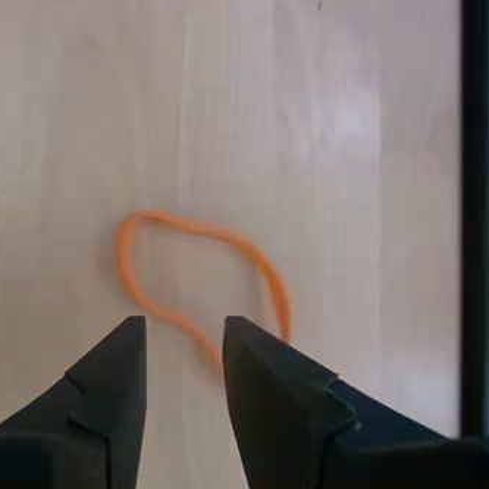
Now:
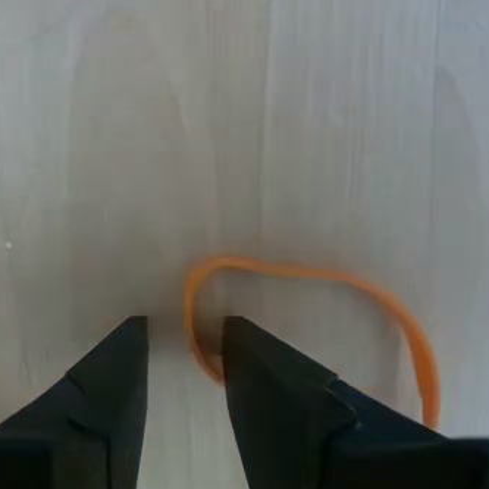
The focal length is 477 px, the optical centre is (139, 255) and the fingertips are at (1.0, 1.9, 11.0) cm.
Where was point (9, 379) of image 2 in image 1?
out of view
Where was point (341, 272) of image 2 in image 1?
[223, 229]
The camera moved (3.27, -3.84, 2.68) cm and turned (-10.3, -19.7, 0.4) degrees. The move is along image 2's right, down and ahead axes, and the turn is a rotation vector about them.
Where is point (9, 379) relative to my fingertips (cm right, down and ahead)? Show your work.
In image 1: out of view, so can't triangulate
Depth: about 10.8 cm
Right of the camera = (x - centre x) * depth / focal length = (9 - 139) * 10.8 / 477 = -2.9 cm
Down from the camera = (y - centre y) * depth / focal length = (379 - 255) * 10.8 / 477 = 2.8 cm
Offset = (right, down, depth) - fingertips = (-2.9, 2.8, 10.8) - (1.0, 1.9, 11.0) = (-3.9, 0.9, -0.2) cm
Between the fingers? maybe
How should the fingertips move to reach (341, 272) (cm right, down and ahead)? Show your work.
In image 1: (223, 229)
Lens distortion: small
With the camera's turn undone = (223, 229) rotated by (10.3, 19.7, -0.4) degrees = (416, 129)
Disparity in y = 129 - 272 = -143 px
Pixels from centre = 129 - 255 = -126 px
Depth = (focal length * move down - pixels from centre * move ahead) / disparity = (477 * (-3.84) - (-126) * 2.68) / (-143) = (-1831.68 - (-337.68)) / (-143) = -1494 / (-143) = 10.4 cm
Right of the camera = (x - centre x) * depth / focal length = (341 - 139) * 10.4 / 477 = 4.4 cm
Down from the camera = (y - centre y) * depth / focal length = (272 - 255) * 10.4 / 477 = 0.4 cm
Offset = (right, down, depth) - fingertips = (4.4, 0.4, 10.4) - (1.0, 1.9, 11.0) = (3.4, -1.5, -0.6) cm
Between the fingers? maybe
